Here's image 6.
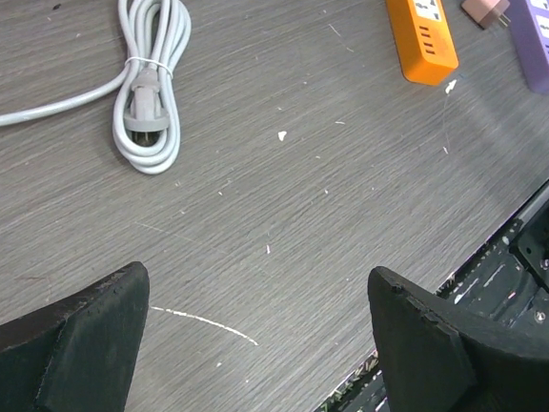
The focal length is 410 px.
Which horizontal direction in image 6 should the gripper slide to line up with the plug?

left

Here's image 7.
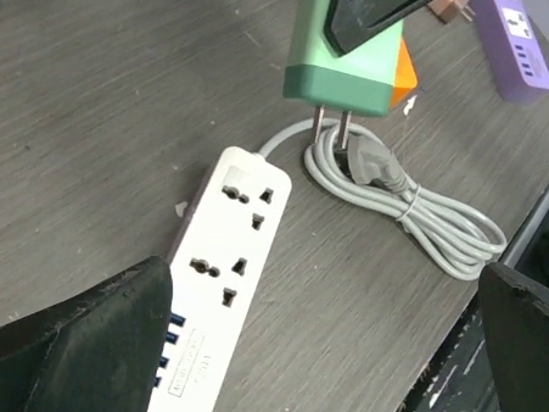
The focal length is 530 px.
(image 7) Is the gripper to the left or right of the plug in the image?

left

